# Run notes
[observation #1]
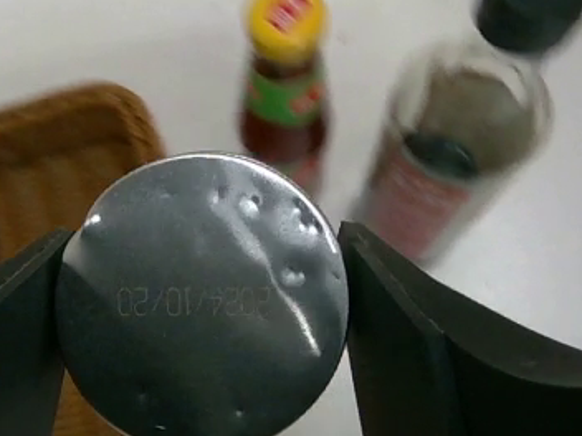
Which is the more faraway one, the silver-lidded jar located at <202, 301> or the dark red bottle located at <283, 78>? dark red bottle
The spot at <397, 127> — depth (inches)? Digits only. 10.6
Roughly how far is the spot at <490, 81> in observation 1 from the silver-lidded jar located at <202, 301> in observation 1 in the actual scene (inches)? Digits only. 6.0
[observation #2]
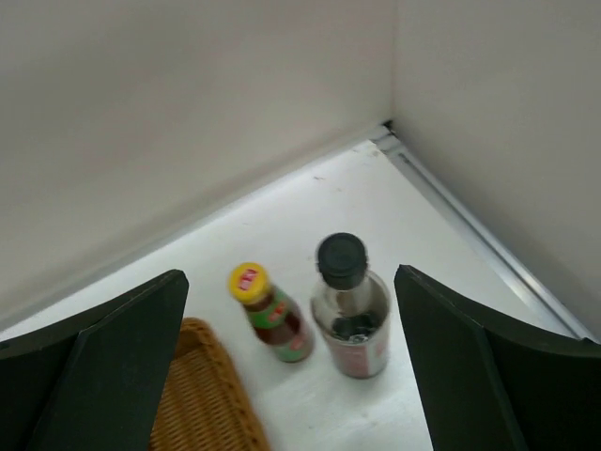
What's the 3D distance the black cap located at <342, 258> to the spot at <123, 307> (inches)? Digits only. 5.5
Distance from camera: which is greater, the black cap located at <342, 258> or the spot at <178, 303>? black cap located at <342, 258>
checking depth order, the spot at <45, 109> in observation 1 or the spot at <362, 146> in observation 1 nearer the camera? spot at <45, 109> in observation 1
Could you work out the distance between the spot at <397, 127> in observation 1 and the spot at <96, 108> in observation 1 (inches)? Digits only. 8.0
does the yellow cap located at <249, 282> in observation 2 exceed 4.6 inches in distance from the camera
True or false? True
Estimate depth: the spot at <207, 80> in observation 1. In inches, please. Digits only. 17.9
